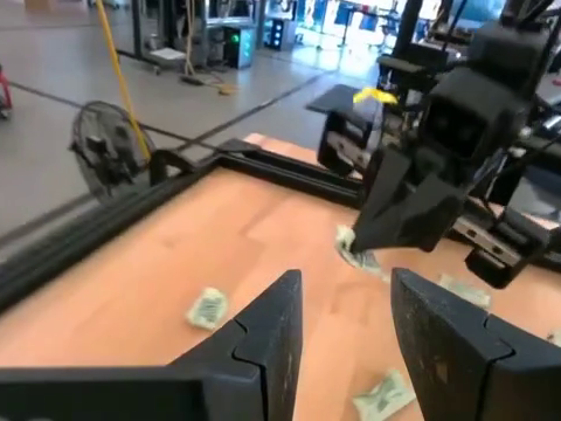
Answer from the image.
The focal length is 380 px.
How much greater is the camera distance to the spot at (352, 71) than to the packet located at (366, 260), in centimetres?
Just about 530.5 cm.

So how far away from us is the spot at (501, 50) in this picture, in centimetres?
25.4 cm from the camera.

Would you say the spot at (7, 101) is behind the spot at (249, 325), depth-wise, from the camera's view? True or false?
true

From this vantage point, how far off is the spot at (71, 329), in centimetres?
Roughly 33.8 cm.

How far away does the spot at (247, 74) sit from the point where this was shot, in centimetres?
About 489.1 cm.

